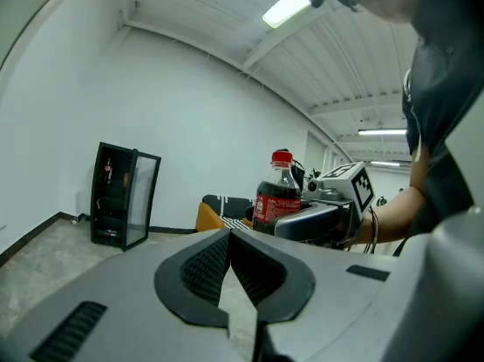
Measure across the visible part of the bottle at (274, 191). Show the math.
Real span ≈ 5.7 cm
Edge pixels: (257, 189), (300, 196)
Span in the image = √((300 − 257)² + (196 − 189)²) = 44 px
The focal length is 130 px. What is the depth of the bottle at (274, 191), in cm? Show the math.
Depth = focal length × real span ÷ span in the image = 130 × 5.7 ÷ 44 = 16.8 cm
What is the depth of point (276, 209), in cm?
15.2
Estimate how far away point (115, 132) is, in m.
1.271
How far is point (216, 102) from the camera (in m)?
1.781
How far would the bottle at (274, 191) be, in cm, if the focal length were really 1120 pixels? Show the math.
Depth = focal length × real span ÷ span in the image = 1120 × 5.7 ÷ 44 = 145.1 cm
